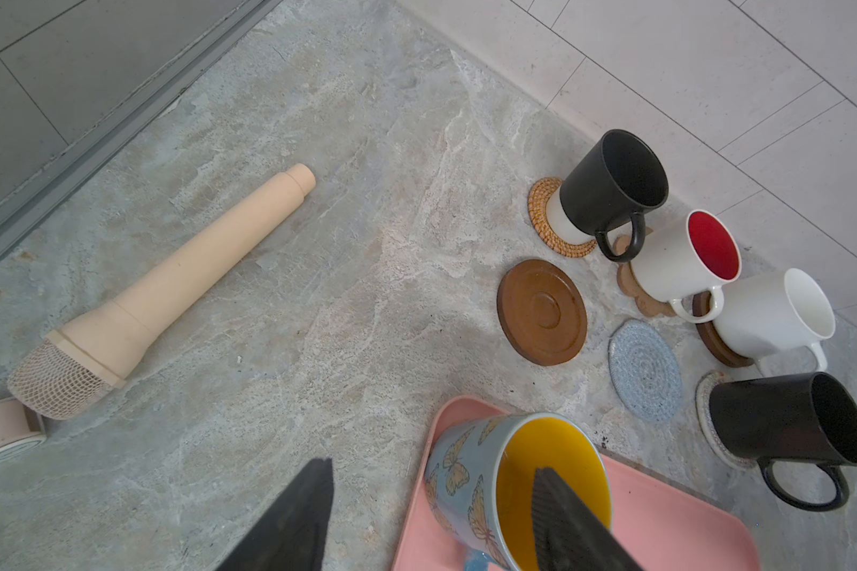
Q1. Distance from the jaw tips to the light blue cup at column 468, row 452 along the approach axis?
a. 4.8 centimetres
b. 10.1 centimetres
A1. b. 10.1 centimetres

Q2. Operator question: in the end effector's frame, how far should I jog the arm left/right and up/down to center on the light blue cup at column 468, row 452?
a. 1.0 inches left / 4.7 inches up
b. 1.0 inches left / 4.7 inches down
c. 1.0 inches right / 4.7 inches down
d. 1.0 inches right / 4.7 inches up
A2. c. 1.0 inches right / 4.7 inches down

